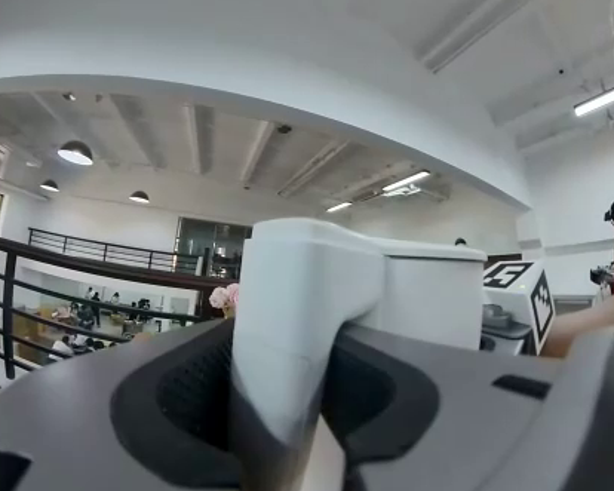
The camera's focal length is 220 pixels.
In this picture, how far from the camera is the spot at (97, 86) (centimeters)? 88.6 centimeters
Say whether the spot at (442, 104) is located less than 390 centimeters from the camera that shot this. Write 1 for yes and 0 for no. 1
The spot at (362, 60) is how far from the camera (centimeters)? 170.0 centimeters
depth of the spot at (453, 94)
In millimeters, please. 2268 millimeters
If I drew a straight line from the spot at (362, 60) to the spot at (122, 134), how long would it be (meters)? 5.118 meters
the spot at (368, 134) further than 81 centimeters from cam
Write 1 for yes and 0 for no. 1
